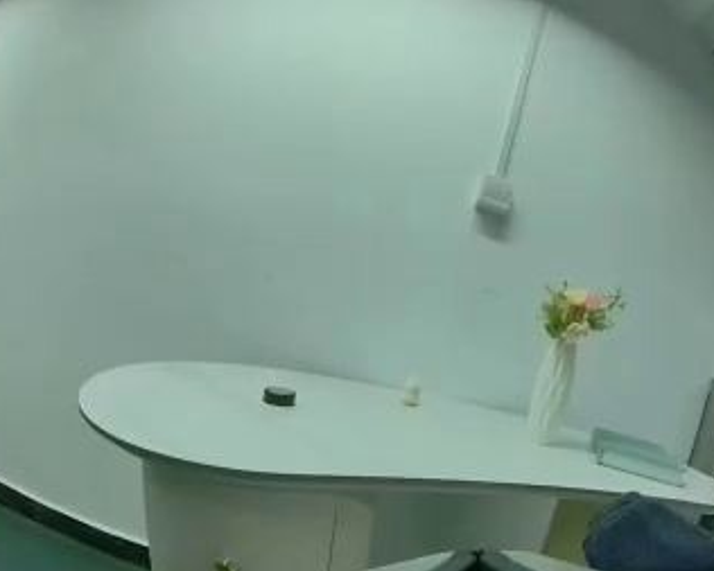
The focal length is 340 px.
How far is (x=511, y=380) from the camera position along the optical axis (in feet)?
2.782

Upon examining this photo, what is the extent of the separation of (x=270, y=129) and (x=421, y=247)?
21.00 inches

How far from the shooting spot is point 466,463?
1.236 feet

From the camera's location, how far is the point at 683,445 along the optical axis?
29.77 inches

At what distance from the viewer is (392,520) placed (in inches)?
32.12

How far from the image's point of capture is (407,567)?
8.0cm

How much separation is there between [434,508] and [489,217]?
2.763 ft

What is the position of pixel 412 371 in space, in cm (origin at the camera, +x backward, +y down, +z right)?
(-87.3, 22.0, 13.7)

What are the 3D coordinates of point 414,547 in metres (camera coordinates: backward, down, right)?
(-0.799, 0.746, 0.119)

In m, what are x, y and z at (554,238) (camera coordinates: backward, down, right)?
(-0.901, -0.165, 0.549)

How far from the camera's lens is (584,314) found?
1.679 feet

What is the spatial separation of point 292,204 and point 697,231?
52.69 inches

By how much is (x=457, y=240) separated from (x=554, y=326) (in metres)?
0.419

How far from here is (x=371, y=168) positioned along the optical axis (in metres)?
0.963

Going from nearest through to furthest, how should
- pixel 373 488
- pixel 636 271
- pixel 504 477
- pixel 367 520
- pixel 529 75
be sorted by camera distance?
pixel 373 488 < pixel 504 477 < pixel 367 520 < pixel 636 271 < pixel 529 75

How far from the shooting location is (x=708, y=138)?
933mm

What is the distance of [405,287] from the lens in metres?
0.908

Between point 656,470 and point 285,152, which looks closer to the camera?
point 656,470

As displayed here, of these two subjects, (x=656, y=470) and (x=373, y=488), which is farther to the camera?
(x=656, y=470)

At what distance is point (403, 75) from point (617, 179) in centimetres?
73.0

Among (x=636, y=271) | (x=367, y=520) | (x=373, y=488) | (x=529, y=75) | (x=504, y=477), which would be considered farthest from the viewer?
(x=529, y=75)

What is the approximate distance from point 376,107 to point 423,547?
1.273m

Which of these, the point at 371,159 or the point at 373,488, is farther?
the point at 371,159
